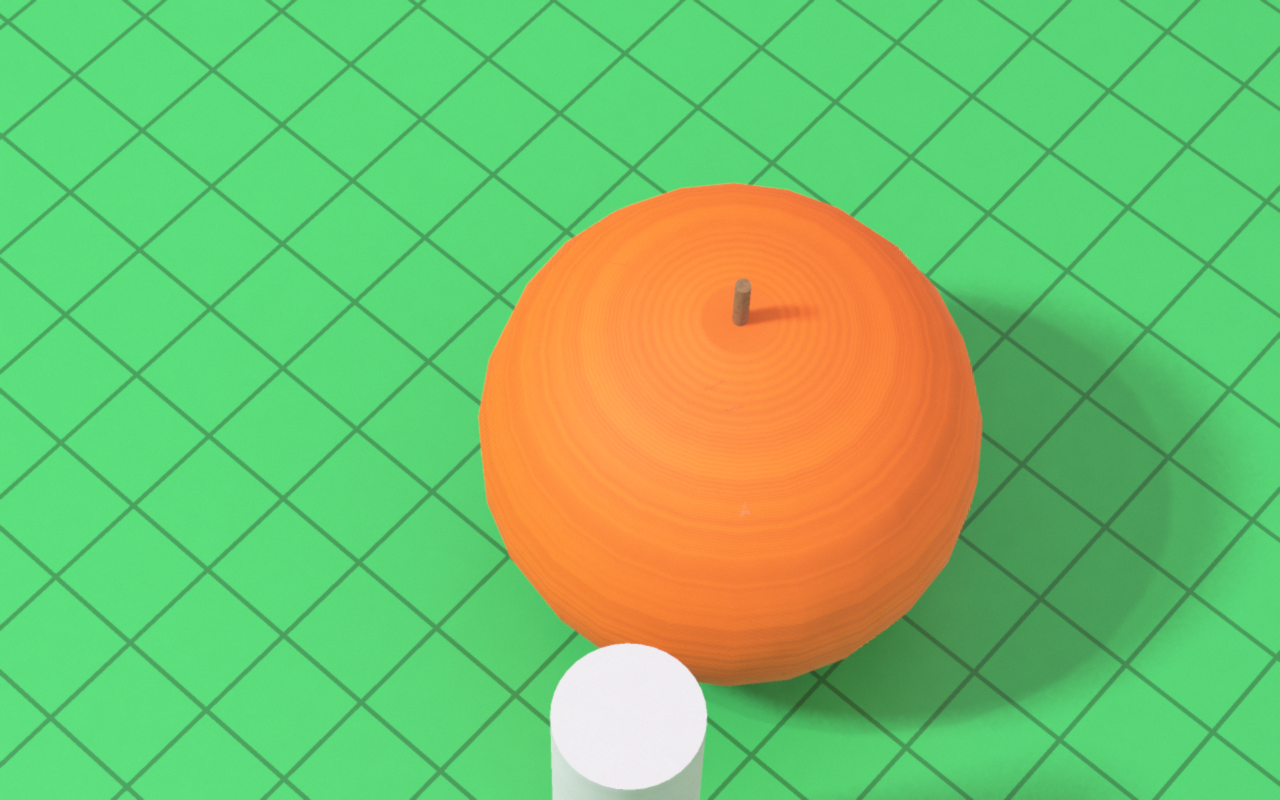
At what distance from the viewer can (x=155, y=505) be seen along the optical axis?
1.682 feet

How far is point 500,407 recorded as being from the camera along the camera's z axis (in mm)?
462

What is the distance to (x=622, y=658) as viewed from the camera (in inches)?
16.33

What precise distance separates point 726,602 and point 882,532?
2.6 cm

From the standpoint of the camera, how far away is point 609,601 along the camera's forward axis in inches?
17.86

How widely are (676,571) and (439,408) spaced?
0.091 m

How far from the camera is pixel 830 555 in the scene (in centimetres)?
44.5

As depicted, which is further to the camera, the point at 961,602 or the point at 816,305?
the point at 961,602

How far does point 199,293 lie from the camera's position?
0.533 meters

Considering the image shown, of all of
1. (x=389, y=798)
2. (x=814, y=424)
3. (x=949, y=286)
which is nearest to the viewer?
(x=814, y=424)

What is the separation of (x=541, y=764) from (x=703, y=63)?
0.145 meters

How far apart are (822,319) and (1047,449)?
0.088 metres

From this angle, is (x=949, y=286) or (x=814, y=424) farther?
(x=949, y=286)

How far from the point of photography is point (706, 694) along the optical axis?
0.497m

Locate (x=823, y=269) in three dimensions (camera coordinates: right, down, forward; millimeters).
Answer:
(28, -20, 452)

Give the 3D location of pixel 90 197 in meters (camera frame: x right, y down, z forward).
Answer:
(-0.101, -0.037, 0.542)

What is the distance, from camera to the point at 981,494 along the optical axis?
1.693 feet

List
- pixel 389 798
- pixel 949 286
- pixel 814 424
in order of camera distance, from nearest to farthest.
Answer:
pixel 814 424, pixel 389 798, pixel 949 286

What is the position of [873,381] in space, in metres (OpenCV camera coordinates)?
(0.035, -0.003, 0.446)

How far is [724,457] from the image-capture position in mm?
440

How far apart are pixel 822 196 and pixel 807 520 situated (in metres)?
0.117

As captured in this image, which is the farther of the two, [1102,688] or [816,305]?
[1102,688]

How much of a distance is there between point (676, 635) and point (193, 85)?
16.5cm
